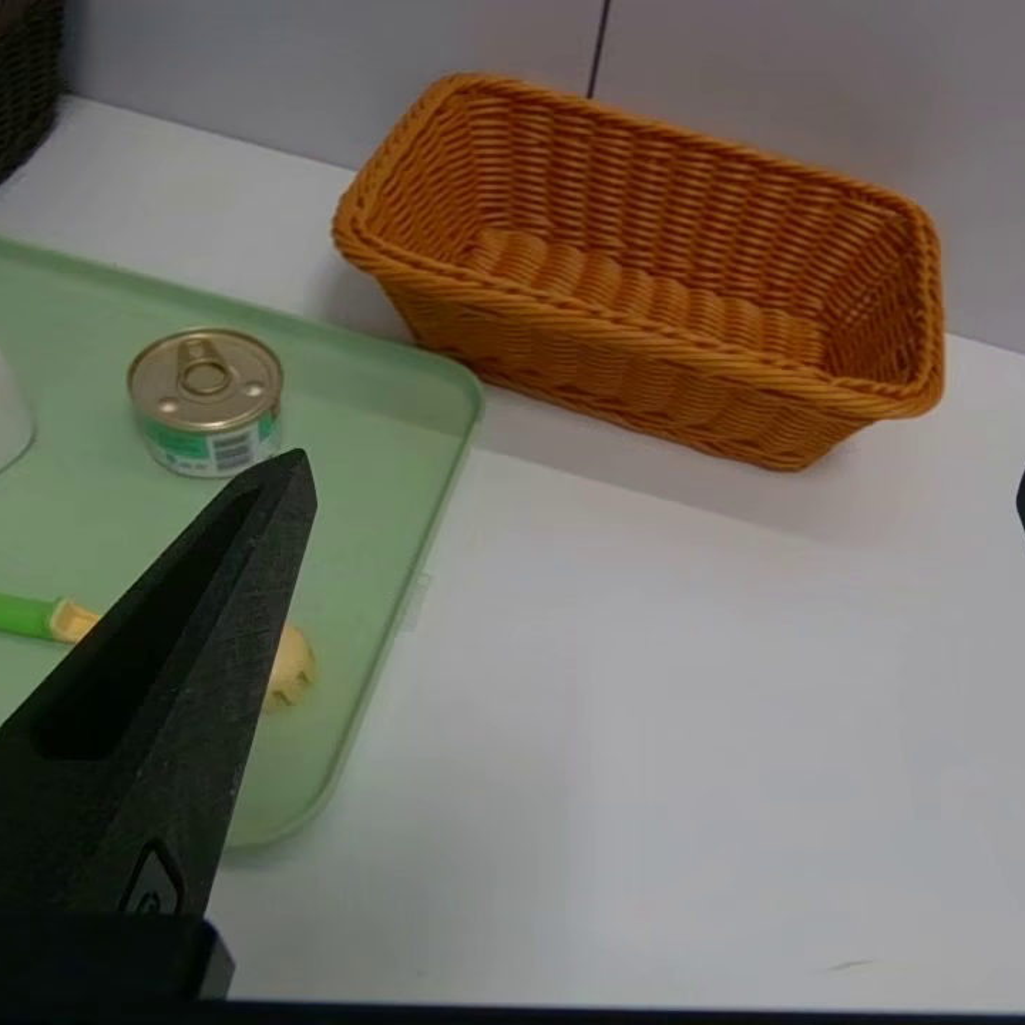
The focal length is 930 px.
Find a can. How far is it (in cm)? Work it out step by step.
Position in the image: (207, 375)
Opposite edges: (133, 402), (278, 402)
Span in the image = 278 − 133 = 145 px
Physical span ≈ 6.0 cm
Depth = focal length × physical span ÷ span in the image = 930 × 6.0 ÷ 145 = 38.5 cm
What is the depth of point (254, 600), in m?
0.10
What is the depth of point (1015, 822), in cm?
38.3
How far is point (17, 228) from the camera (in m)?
0.51
